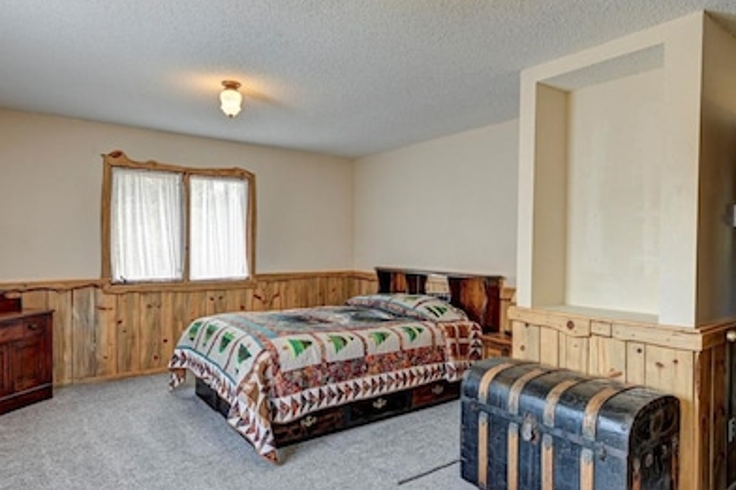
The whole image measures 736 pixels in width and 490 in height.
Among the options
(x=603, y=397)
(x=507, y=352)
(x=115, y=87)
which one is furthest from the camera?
(x=507, y=352)

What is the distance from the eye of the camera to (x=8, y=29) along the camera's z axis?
273 centimetres

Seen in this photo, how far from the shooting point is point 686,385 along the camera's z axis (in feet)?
7.85

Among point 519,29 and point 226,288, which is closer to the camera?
point 519,29

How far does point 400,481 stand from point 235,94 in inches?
106

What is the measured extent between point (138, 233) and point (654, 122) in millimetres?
4644

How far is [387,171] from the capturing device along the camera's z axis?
244 inches

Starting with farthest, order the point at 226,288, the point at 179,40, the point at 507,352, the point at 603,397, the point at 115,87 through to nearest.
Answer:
1. the point at 226,288
2. the point at 507,352
3. the point at 115,87
4. the point at 179,40
5. the point at 603,397

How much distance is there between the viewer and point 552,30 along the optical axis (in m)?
2.65

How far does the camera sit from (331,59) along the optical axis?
3128mm

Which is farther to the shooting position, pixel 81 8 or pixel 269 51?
pixel 269 51

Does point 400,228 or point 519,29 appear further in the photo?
point 400,228

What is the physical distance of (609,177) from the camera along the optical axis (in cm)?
318

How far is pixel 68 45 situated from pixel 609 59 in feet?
10.2

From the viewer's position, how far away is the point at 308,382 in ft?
11.0

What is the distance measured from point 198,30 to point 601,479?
295cm

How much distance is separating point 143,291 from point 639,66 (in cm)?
468

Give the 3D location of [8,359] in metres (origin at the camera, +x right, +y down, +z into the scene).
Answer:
(-2.80, 0.89, 3.90)

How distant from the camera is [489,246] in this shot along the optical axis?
15.9 feet

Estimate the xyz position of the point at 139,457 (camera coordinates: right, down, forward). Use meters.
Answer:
(-1.40, 1.31, 3.07)

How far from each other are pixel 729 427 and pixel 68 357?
516 centimetres

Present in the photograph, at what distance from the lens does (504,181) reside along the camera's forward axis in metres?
4.71

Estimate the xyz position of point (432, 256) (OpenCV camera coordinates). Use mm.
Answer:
(716, 127, 5505)
